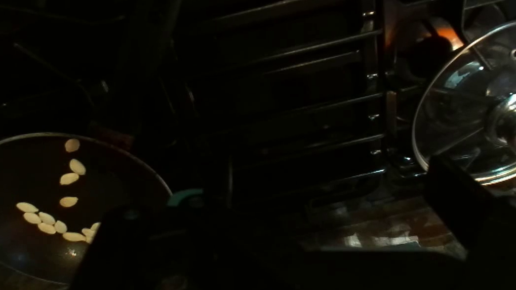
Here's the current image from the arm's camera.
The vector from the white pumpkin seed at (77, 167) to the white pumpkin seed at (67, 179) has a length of 2.0 cm.
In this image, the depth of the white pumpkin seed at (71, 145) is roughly 34.7 cm.
